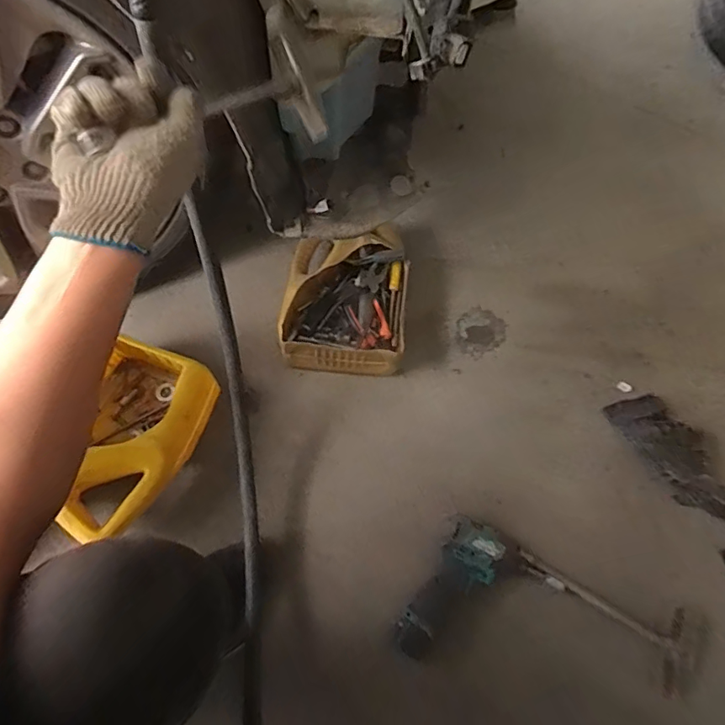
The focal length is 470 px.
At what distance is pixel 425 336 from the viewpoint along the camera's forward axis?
0.88 m

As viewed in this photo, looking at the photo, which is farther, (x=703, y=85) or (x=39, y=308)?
(x=703, y=85)

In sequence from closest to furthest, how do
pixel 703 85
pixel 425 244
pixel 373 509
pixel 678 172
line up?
pixel 373 509 < pixel 425 244 < pixel 678 172 < pixel 703 85

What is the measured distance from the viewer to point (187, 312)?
34.95 inches

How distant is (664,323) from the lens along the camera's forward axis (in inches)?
36.11

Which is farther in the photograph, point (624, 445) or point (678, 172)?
point (678, 172)

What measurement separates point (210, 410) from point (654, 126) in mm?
1187

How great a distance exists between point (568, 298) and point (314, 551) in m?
0.66

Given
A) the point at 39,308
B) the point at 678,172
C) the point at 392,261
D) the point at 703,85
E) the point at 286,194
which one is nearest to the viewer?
the point at 39,308

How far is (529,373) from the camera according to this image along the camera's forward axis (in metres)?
0.86

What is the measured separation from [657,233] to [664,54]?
1.900ft

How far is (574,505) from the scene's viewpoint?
0.76 metres

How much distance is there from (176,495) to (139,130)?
22.95 inches

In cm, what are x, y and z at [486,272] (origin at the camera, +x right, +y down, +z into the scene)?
(24.6, -17.8, 94.0)

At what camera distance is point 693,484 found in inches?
29.32

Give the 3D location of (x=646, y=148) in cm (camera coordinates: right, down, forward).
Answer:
(65.4, -49.3, 109.2)

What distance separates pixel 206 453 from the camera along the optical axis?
30.55 inches

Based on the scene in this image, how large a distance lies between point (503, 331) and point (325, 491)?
43.9 centimetres

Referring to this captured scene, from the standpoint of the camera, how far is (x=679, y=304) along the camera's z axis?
94.2cm

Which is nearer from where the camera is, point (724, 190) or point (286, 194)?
point (286, 194)

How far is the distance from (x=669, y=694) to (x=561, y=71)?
126.2cm

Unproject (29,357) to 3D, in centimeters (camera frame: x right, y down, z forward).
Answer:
(-22.1, -0.3, 31.5)

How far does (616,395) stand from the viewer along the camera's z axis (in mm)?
838
